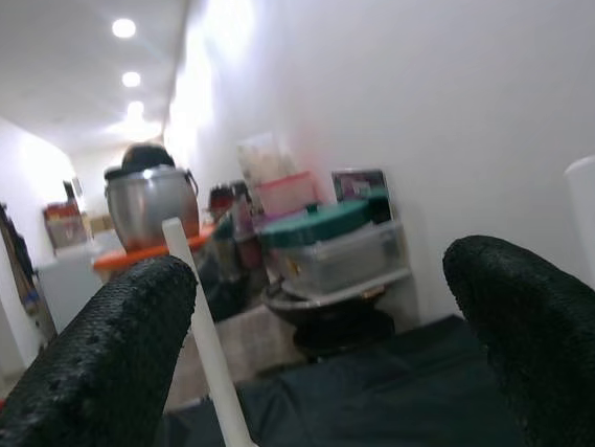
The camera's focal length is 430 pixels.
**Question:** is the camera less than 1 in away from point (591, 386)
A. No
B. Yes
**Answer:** A. No

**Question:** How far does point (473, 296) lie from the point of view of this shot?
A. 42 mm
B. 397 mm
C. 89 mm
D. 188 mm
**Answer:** C. 89 mm

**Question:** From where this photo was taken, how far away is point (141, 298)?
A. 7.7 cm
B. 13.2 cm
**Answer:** A. 7.7 cm

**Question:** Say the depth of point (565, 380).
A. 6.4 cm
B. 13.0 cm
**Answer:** A. 6.4 cm

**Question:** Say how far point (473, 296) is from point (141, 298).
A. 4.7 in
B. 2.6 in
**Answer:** B. 2.6 in

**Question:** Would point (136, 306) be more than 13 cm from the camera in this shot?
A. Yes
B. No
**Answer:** B. No

